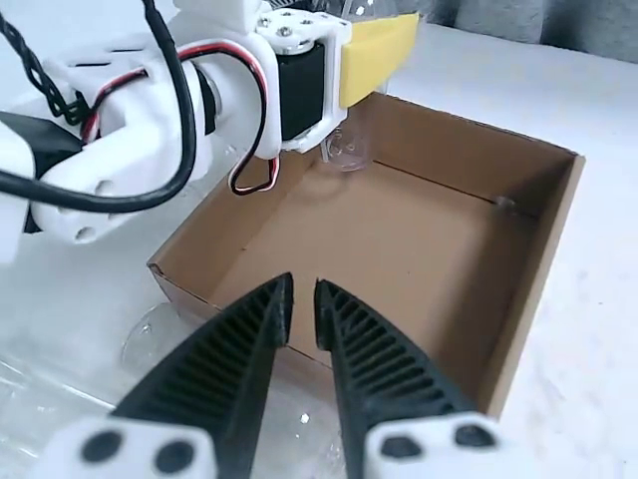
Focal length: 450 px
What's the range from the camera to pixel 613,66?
~0.378 meters.

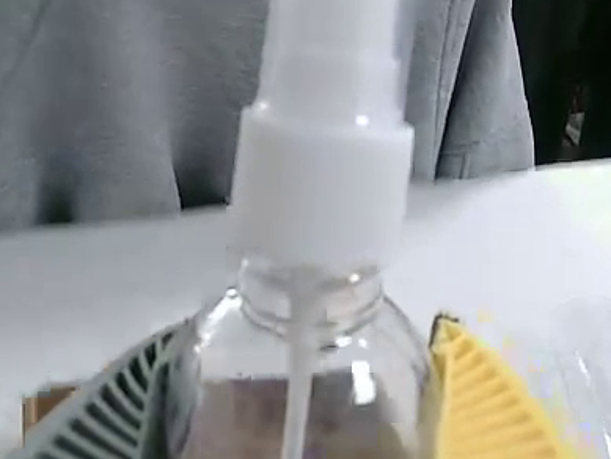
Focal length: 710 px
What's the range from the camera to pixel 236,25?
~0.424 meters.

